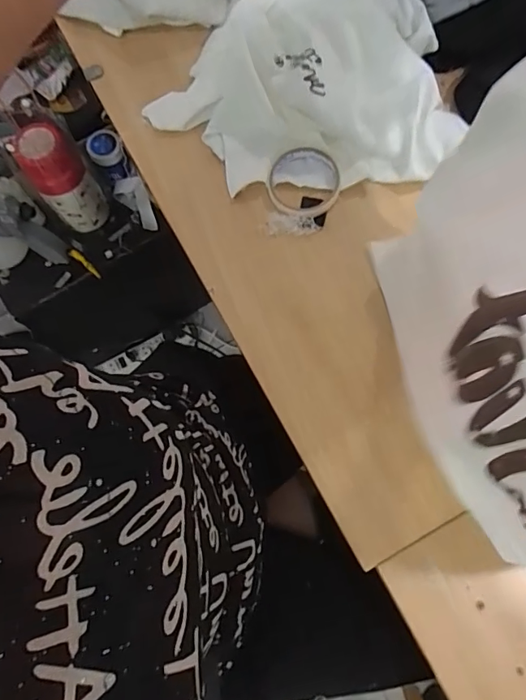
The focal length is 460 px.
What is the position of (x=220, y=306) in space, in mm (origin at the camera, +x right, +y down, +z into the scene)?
(-48, -50, 544)

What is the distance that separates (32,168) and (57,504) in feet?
2.545

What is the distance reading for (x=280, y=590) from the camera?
1.701ft

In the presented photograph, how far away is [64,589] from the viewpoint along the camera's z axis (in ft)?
0.613

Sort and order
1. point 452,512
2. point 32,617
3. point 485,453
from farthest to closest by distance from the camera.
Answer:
1. point 452,512
2. point 485,453
3. point 32,617

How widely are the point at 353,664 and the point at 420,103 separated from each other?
64.6 centimetres

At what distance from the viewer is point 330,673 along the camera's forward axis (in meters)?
0.495

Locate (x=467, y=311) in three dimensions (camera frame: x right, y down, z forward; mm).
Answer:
(176, -32, 391)

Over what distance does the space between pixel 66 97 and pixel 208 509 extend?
914 millimetres

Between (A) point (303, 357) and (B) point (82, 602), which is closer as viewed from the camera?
(B) point (82, 602)

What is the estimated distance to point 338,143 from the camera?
22.22 inches

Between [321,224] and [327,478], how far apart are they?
29.6 cm

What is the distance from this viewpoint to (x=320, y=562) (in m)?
0.534

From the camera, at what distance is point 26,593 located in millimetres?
180

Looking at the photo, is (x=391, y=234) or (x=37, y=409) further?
(x=391, y=234)

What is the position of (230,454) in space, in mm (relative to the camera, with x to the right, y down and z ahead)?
(-33, 109, 474)

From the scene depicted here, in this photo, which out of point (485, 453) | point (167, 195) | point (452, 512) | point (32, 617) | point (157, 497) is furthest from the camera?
point (167, 195)

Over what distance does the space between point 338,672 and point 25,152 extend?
870mm

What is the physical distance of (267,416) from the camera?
64.7 centimetres

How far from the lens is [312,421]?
1.664 ft

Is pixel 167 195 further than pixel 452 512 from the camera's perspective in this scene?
Yes

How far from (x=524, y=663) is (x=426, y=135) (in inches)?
22.78

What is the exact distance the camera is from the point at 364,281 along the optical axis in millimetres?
530
